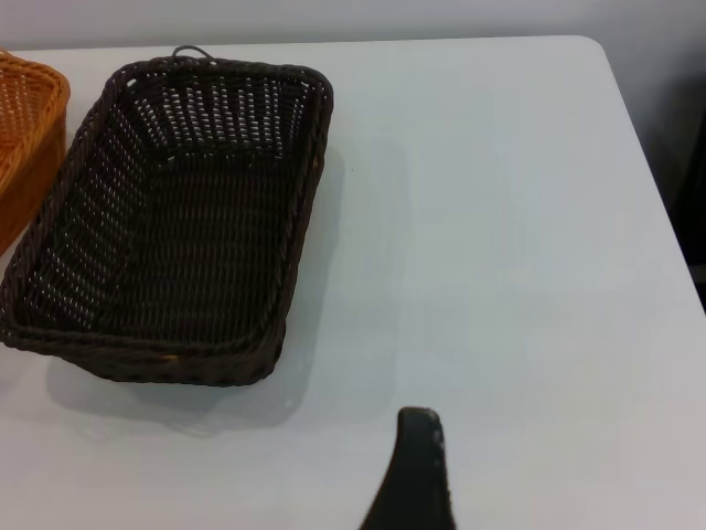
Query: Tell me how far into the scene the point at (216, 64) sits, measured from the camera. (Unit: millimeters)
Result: about 597 millimeters
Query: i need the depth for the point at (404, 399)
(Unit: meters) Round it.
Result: about 0.49 meters
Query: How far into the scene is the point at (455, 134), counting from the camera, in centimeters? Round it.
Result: about 64 centimeters
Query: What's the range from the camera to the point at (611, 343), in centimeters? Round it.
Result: about 52 centimeters
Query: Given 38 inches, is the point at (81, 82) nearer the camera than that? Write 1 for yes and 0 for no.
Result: 1
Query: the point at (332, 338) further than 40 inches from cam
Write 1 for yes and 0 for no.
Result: 0
